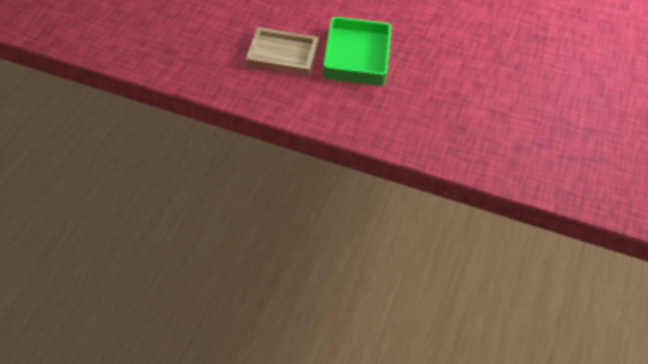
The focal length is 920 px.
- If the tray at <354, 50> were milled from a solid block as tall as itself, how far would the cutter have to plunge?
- 16 mm.
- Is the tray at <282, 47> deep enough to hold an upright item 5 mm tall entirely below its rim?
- Yes.
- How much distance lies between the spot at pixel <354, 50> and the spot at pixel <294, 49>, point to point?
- 74 mm.
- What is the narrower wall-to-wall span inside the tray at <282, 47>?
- 50 mm.
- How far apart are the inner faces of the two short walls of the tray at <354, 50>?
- 92 mm.
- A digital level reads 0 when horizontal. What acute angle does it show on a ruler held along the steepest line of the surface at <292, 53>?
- 0°.
